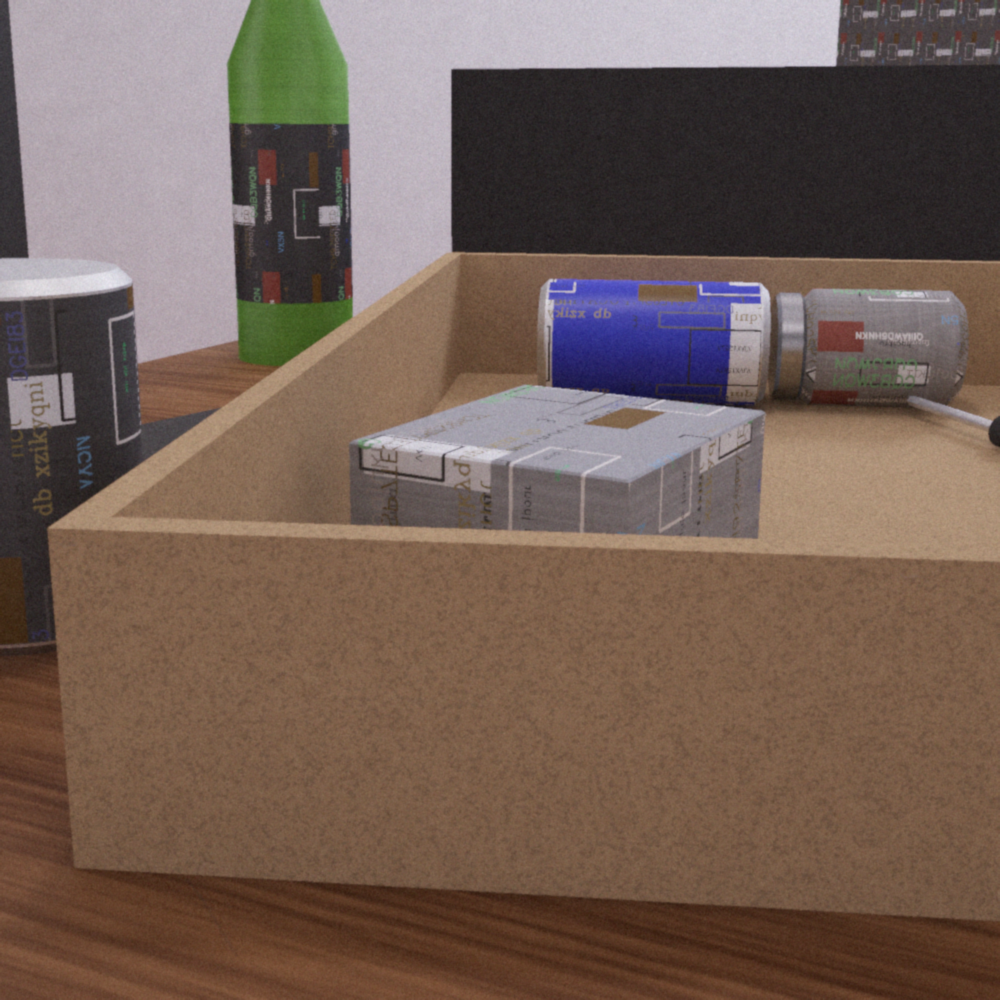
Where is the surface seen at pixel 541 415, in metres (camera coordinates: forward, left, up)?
(0.482, -0.014, 0.029)

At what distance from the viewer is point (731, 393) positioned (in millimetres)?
752

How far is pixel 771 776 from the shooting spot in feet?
0.91

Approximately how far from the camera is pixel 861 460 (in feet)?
2.13

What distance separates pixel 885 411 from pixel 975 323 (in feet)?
0.37

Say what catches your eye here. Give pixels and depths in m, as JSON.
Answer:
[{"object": "can", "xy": [655, 339], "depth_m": 0.740}]

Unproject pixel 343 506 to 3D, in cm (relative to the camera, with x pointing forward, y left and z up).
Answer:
(52.2, 5.8, -0.2)

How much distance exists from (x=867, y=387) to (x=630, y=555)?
0.51m

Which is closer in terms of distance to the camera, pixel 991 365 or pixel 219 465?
pixel 219 465

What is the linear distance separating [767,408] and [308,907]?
53.0cm

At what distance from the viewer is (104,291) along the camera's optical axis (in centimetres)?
40.7

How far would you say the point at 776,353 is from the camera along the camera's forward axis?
752mm

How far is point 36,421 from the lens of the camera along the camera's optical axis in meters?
0.40

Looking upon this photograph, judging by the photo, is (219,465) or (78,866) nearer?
(78,866)

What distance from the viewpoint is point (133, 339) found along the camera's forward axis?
1.402ft

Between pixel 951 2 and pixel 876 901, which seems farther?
pixel 951 2

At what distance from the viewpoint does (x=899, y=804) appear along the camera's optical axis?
0.28 m

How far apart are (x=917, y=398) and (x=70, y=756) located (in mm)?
552
